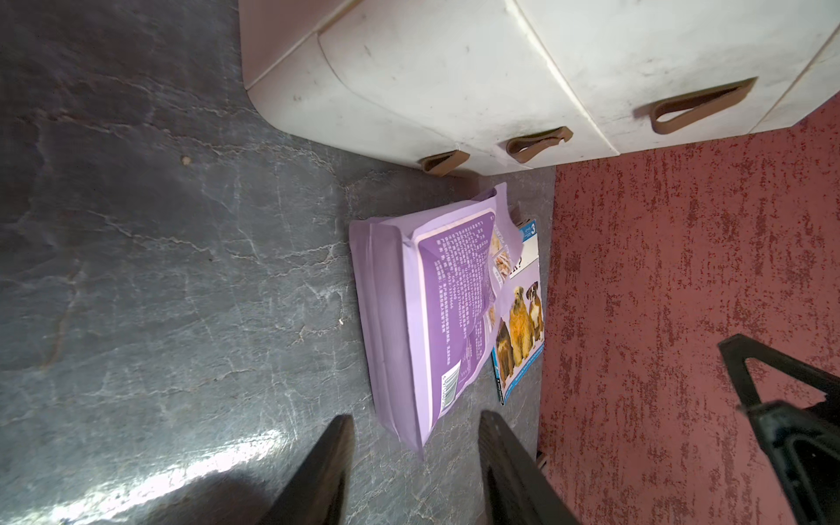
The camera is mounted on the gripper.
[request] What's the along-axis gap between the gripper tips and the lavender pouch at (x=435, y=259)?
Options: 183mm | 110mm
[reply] 110mm
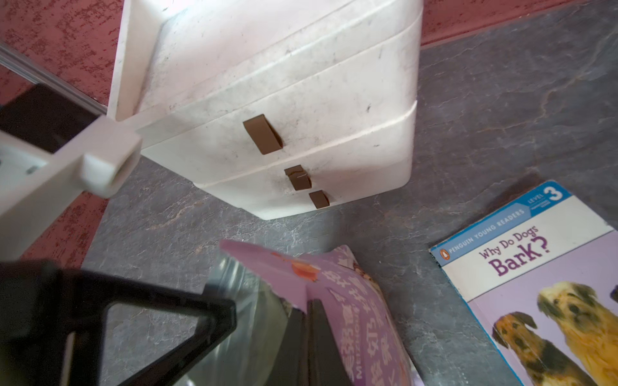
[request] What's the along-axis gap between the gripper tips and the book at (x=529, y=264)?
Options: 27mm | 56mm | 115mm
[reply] 115mm
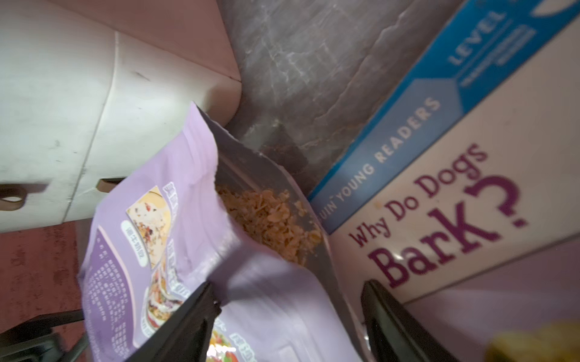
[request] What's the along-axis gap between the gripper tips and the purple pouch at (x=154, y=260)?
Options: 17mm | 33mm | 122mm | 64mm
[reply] 33mm
